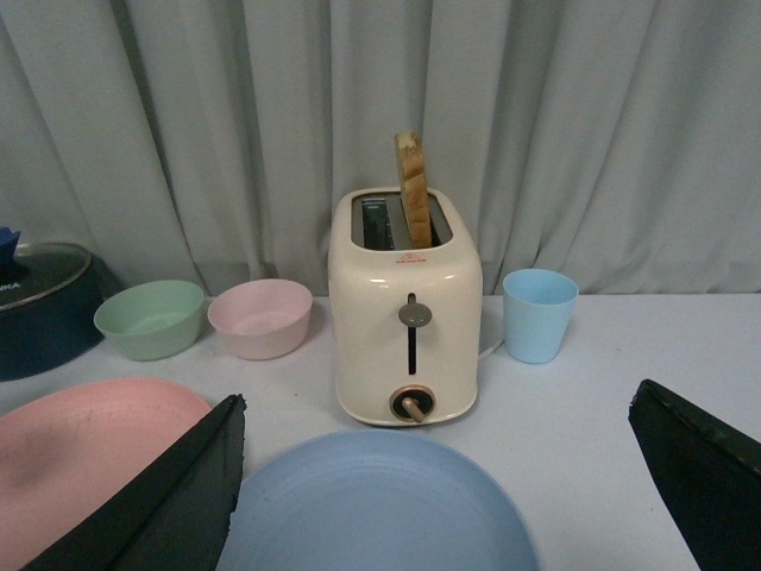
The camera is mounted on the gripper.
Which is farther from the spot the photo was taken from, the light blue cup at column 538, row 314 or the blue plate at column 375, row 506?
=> the light blue cup
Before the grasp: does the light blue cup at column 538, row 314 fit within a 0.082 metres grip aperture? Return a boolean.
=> true
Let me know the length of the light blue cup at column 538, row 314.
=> 0.101 metres
